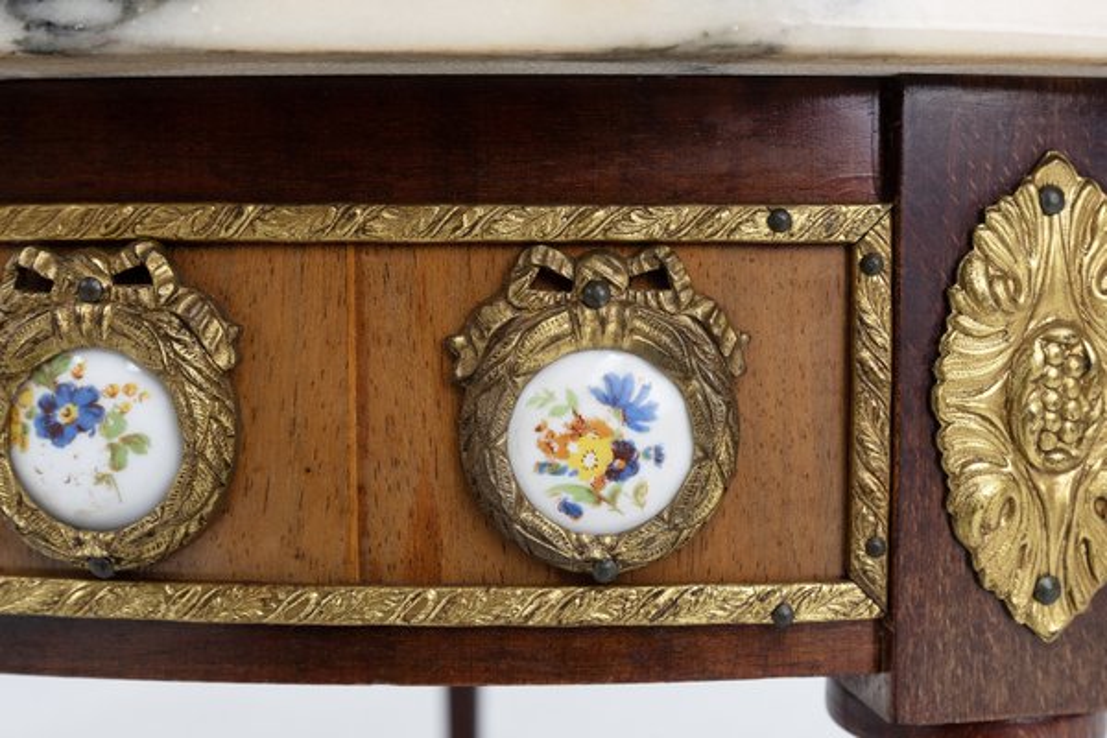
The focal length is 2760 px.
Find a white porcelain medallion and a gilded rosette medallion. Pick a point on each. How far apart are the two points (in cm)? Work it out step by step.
White porcelain medallion: pixel (600, 441), depth ≈ 62.3 cm
Gilded rosette medallion: pixel (598, 408), depth ≈ 62.3 cm
Offset across the image ≈ 0.8 cm
Depth offset = 62.3 - 62.3 = 0.0 cm
Straight-line distance = sqrt(offset across the image^2 + depth offset^2) = sqrt(0.8^2 + 0.0^2) = 0.8 cm
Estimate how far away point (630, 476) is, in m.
0.626
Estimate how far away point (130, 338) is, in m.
0.630
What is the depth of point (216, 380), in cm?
62.8
